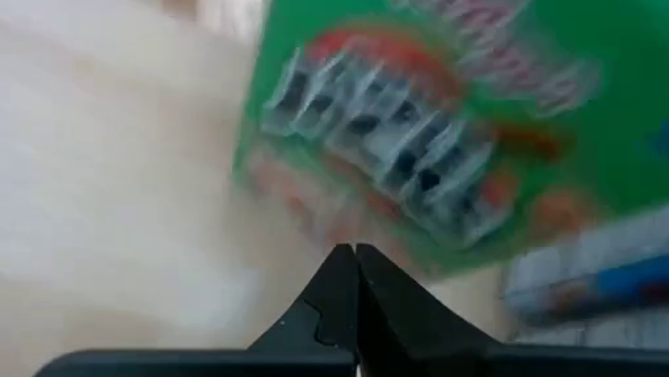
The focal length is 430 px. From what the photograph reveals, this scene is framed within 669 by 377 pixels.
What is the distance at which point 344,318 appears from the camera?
67mm

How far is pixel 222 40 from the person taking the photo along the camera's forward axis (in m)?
0.159

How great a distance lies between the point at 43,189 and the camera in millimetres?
126

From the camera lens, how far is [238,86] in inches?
6.22

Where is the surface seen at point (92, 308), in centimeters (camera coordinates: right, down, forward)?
(-7.1, 3.5, 11.9)

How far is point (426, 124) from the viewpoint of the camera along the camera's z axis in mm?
91

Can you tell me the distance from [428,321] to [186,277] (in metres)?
0.088

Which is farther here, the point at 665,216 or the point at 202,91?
the point at 202,91

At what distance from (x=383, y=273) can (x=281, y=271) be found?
63 millimetres

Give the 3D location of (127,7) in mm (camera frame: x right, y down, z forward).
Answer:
(-77, -68, 153)

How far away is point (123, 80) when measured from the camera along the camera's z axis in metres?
0.144

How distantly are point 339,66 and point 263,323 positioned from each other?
0.086 meters

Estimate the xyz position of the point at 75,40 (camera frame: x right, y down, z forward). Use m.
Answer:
(-0.091, -0.052, 0.142)

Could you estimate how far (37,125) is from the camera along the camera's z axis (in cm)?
13.1

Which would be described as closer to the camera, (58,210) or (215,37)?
(58,210)

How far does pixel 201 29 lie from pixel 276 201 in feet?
0.240

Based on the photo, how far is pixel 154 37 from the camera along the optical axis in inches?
5.95

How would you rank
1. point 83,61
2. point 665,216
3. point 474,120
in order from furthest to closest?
point 83,61 → point 665,216 → point 474,120

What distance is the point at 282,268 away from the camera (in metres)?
0.143

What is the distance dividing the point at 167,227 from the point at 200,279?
2.0 cm

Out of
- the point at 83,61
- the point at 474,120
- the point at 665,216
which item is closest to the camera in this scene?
the point at 474,120

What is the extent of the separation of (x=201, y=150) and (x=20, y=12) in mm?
80

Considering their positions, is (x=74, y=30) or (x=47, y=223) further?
(x=74, y=30)
